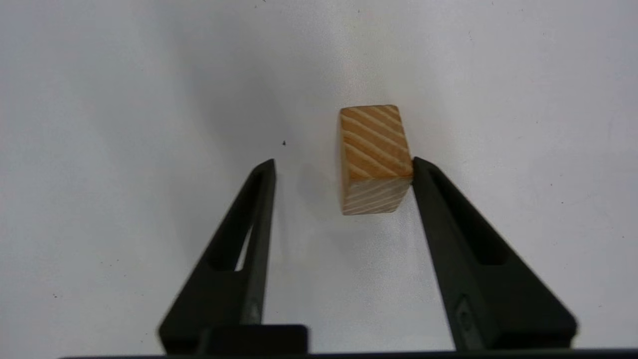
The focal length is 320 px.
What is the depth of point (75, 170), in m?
0.130
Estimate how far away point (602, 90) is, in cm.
14.6
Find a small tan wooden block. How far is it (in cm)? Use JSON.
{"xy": [375, 152], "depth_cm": 12.3}
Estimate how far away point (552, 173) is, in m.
0.155
